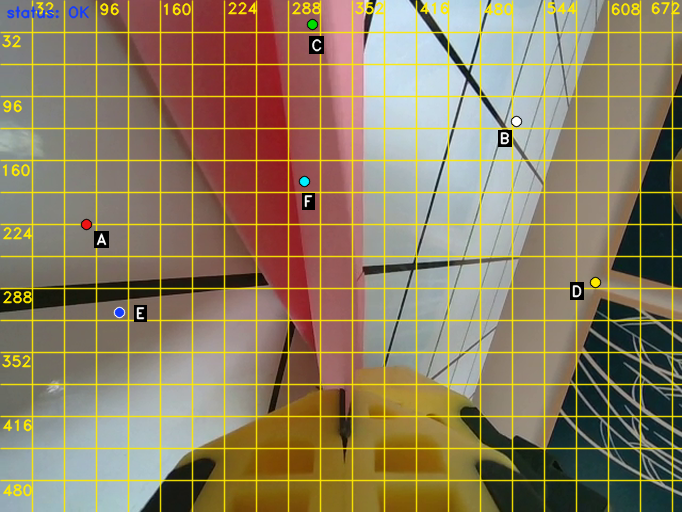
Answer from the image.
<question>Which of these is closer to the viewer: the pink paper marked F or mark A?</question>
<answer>mark A</answer>
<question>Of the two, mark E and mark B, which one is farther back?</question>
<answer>mark B</answer>
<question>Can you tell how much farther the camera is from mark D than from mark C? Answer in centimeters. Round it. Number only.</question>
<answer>50</answer>
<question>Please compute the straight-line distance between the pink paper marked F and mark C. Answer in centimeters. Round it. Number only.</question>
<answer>3</answer>
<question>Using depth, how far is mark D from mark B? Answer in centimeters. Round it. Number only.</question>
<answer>37</answer>
